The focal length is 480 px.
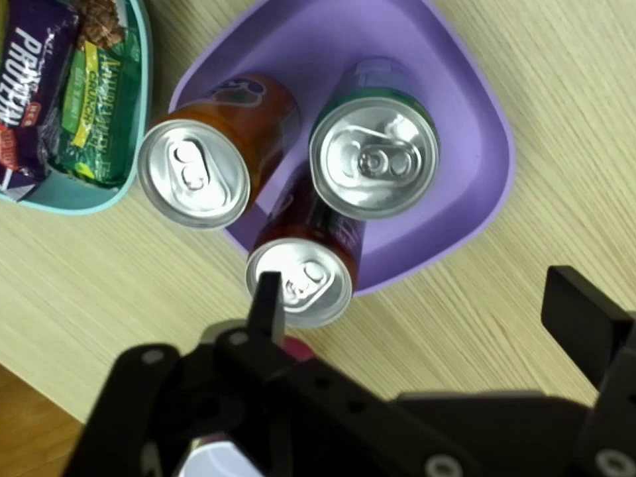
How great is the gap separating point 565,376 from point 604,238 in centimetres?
12.6

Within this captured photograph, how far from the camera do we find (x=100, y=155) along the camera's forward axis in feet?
1.01

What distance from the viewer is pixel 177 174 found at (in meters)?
0.22

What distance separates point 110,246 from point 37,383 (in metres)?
0.20

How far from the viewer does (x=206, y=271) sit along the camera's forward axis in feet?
1.25

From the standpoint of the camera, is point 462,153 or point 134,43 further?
point 462,153

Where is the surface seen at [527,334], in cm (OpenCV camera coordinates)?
(15.8, 7.2, 36.5)

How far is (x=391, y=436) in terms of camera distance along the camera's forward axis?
74mm

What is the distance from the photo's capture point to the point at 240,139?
0.688ft

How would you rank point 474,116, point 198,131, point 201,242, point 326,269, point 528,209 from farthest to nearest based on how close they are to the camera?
point 201,242
point 528,209
point 474,116
point 326,269
point 198,131

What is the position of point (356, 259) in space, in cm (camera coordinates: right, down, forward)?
(1.9, 1.0, 24.1)

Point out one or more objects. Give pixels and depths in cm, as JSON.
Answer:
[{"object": "trays", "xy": [468, 179], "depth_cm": 30.7}, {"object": "wrappers", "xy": [30, 80], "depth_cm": 28.1}, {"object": "cans", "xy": [375, 158], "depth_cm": 20.1}]

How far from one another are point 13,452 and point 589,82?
226.5 cm

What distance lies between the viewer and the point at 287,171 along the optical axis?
1.062 feet

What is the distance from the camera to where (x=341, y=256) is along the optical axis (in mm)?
228

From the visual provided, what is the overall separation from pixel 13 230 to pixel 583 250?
428 mm

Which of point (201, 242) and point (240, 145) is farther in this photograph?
point (201, 242)

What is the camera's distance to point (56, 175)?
13.86 inches
